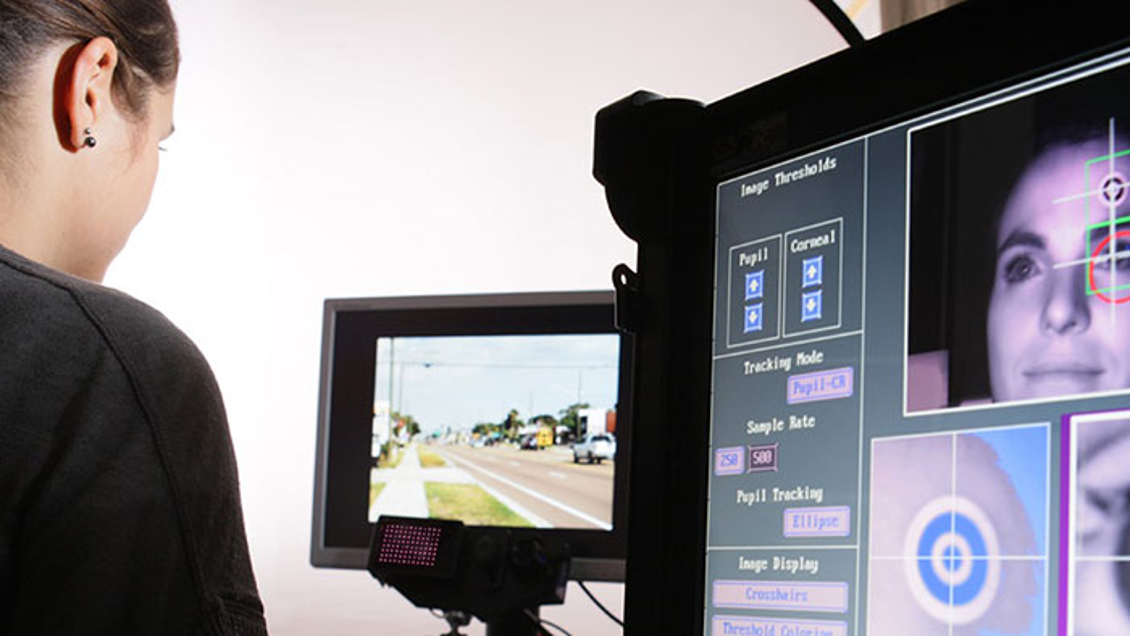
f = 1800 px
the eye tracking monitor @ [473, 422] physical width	1.3 ft
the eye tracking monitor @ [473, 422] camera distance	7.8 ft
